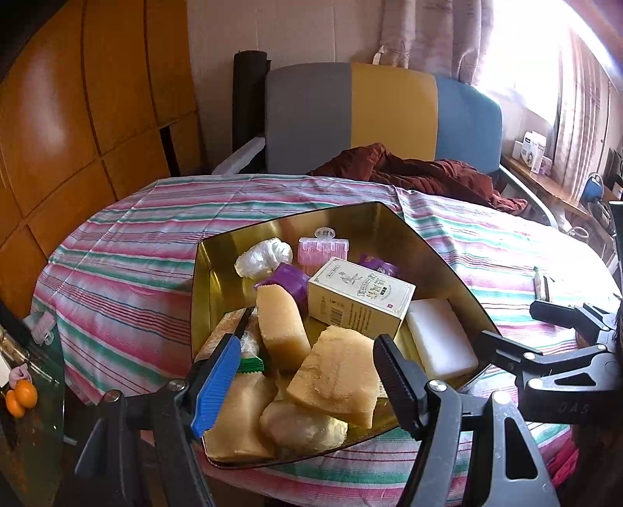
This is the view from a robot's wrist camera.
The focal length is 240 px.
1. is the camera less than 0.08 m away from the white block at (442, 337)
no
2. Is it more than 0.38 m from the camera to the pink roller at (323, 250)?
no
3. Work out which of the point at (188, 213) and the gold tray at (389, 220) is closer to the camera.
the gold tray at (389, 220)
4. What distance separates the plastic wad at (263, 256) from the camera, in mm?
297 mm
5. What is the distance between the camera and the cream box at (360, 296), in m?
0.214 m
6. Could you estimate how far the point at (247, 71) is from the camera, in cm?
81.8 cm
